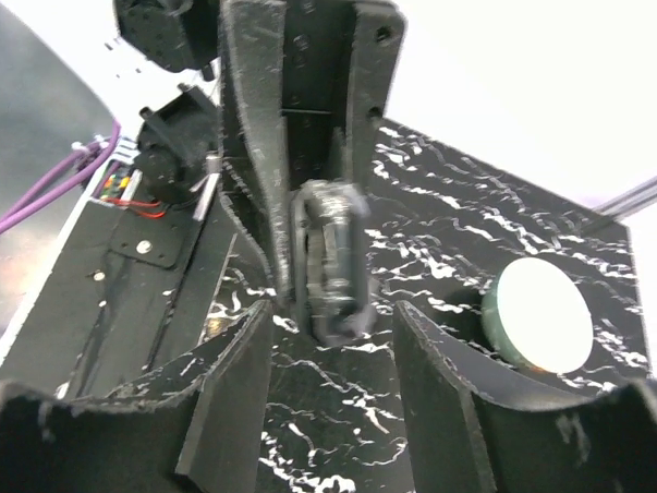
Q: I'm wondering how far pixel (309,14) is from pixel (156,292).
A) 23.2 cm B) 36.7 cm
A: B) 36.7 cm
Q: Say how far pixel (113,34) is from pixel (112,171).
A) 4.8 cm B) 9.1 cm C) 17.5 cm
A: C) 17.5 cm
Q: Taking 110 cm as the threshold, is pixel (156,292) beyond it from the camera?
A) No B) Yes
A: A) No
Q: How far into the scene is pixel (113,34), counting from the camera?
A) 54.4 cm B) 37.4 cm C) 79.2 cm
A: B) 37.4 cm
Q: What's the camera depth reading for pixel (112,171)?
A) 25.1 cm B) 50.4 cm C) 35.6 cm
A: B) 50.4 cm
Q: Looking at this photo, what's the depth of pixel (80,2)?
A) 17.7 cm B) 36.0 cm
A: B) 36.0 cm
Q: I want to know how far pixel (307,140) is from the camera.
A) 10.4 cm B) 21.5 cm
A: B) 21.5 cm
